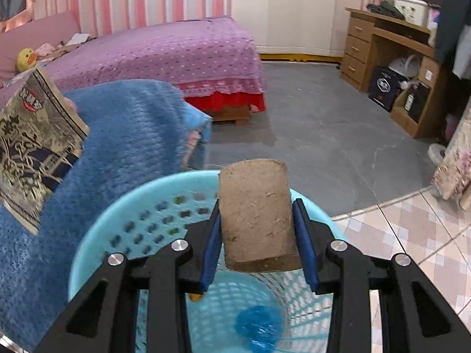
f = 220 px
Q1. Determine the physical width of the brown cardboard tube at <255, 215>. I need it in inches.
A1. 1.4 inches.

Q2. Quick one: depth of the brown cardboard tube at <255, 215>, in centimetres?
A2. 9.9 centimetres.

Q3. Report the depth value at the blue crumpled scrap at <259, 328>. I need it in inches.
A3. 9.8 inches.

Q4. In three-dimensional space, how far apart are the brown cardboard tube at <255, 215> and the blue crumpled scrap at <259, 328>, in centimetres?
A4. 28.5 centimetres.

